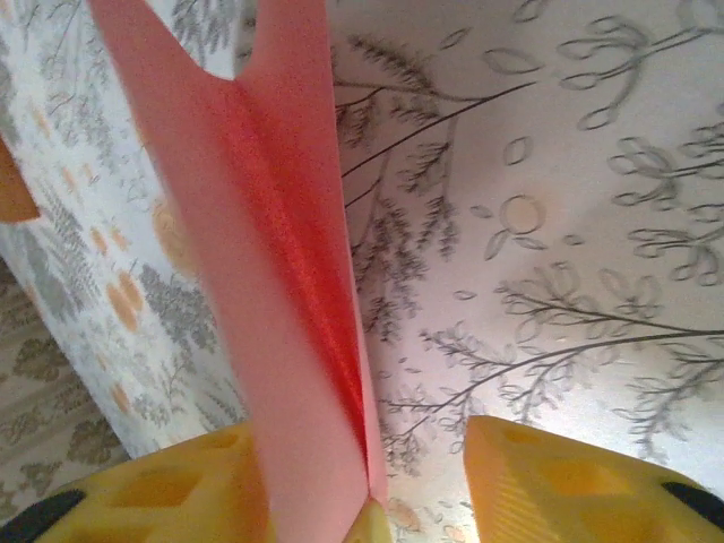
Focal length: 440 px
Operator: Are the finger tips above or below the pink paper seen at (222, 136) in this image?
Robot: Below
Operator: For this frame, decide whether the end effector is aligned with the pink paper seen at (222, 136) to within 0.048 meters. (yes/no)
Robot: No
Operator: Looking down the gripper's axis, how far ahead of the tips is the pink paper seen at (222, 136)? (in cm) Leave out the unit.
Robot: 5.8
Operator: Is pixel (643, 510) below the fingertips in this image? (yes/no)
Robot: Yes
